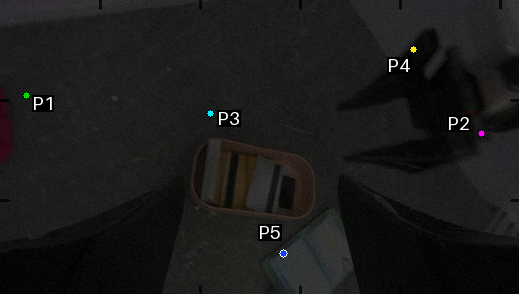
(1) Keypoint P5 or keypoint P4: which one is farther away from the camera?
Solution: Keypoint P5
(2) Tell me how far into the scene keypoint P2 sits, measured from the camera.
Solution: 19.4 cm
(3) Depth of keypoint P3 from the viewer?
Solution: 44.2 cm
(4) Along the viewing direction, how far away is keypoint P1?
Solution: 34.9 cm
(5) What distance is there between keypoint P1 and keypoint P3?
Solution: 24.6 cm
